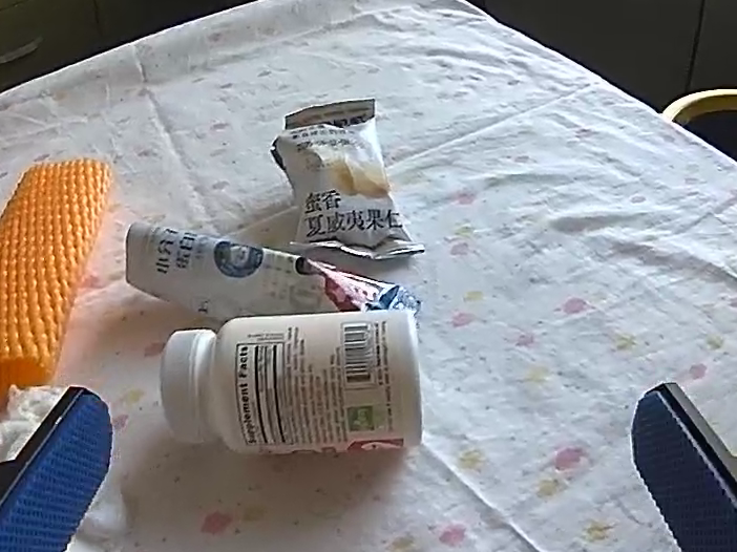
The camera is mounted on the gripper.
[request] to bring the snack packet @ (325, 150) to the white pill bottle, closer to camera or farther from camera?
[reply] closer
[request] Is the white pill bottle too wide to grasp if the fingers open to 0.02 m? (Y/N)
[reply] Y
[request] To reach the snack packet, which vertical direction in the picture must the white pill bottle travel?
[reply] up
